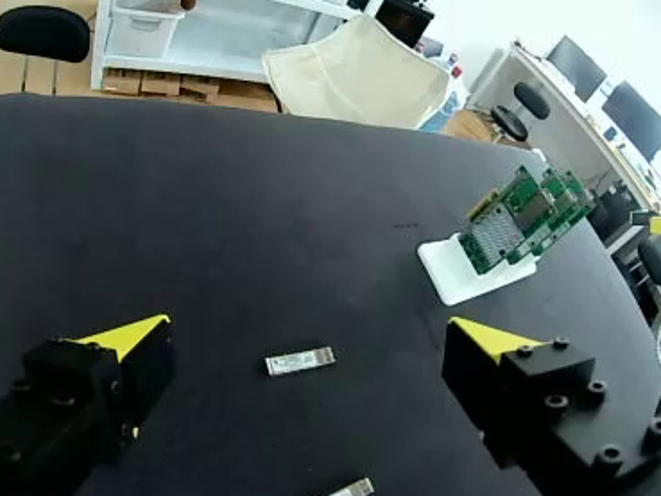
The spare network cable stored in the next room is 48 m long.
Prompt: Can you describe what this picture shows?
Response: A dark table with small silver modules lying between two black and yellow gripper fingers, green circuit boards in a white stand to the right, and shelves, chairs and monitors in the background.

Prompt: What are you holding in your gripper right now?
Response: Nothing, it's open and empty.

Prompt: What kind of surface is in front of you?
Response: It's a dark, smooth tabletop.

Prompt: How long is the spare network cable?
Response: The spare network cable is 48 m long.

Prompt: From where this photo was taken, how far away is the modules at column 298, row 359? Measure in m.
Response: 0.290

